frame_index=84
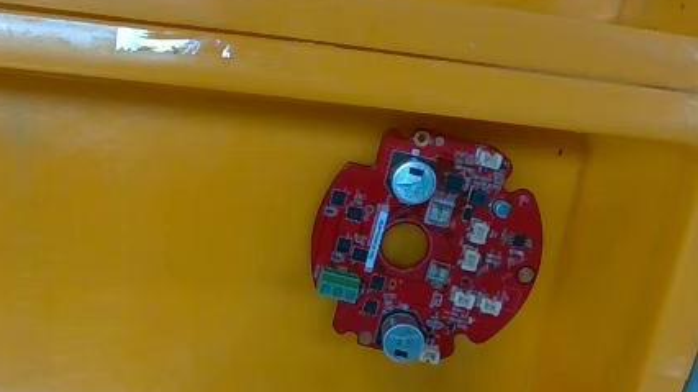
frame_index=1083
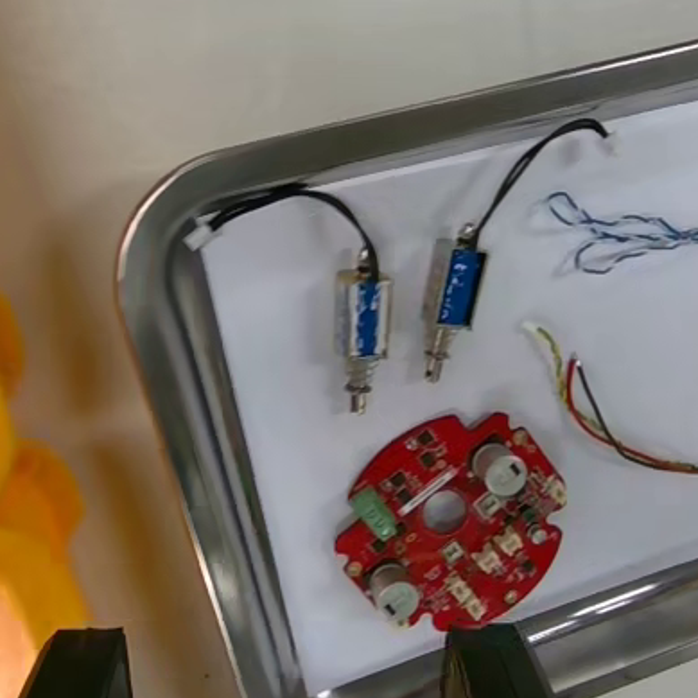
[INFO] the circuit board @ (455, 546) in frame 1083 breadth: 9.1 cm
